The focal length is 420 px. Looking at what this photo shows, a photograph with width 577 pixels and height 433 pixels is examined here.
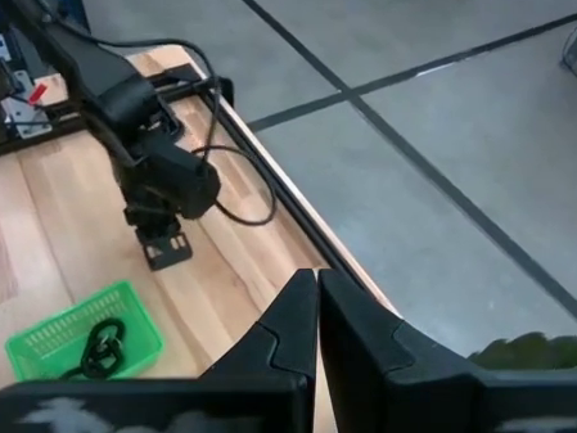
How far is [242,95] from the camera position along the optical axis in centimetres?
212.9

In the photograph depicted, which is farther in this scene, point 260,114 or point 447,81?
point 447,81

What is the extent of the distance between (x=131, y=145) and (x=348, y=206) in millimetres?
1426

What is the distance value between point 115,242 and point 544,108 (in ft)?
8.110

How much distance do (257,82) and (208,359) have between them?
1.879 meters

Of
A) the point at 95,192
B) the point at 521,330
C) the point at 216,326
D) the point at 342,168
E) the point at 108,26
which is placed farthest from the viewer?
the point at 108,26

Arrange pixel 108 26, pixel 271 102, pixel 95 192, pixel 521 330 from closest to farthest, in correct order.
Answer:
pixel 95 192
pixel 521 330
pixel 271 102
pixel 108 26

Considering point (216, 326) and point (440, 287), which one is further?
point (440, 287)

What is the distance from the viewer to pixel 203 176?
0.433 metres

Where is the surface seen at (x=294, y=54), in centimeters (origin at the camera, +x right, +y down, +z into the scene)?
(3.5, -92.0, 238.6)

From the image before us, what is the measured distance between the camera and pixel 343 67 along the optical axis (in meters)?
2.362

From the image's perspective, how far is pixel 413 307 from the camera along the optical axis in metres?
1.536

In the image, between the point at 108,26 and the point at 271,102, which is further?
the point at 108,26

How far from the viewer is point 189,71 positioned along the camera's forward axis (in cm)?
84.8

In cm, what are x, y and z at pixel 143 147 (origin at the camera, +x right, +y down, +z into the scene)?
(-14.5, -6.9, 41.7)

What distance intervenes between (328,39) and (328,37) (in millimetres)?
15

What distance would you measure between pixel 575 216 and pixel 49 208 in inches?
81.72

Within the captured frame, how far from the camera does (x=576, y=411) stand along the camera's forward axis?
36 mm

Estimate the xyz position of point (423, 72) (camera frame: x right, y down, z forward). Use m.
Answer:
(0.772, -0.825, 2.411)

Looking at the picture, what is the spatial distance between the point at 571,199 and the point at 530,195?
0.657 ft

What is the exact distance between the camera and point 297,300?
85 millimetres

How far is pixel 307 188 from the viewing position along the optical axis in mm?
1817

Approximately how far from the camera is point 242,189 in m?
0.709
